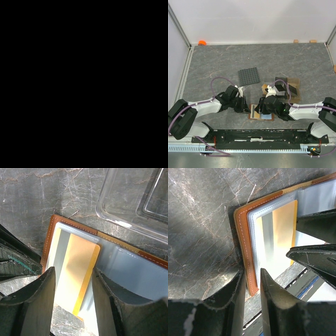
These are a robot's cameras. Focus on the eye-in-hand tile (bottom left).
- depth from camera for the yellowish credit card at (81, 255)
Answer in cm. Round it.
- roughly 15 centimetres
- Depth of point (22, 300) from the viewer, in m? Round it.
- roughly 0.07 metres
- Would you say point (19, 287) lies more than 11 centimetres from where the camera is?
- yes
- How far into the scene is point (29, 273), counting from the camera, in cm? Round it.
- roughly 17 centimetres
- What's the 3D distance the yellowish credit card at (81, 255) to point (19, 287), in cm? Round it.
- roughly 14 centimetres
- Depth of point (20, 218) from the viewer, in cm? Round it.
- roughly 21 centimetres
